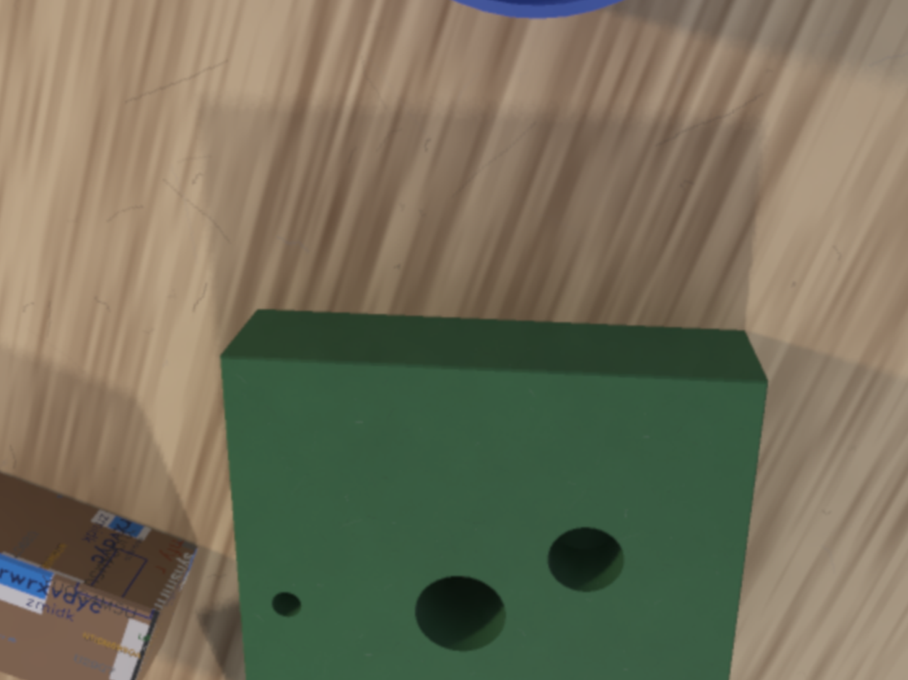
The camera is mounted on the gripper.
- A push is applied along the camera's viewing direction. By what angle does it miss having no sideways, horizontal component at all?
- 24 deg.
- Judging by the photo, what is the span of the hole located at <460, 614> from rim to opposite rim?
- 0.02m.
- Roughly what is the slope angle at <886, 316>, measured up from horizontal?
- 0 deg.
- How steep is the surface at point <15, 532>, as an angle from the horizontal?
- 90 deg.
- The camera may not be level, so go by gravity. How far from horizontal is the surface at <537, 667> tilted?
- 0 deg.
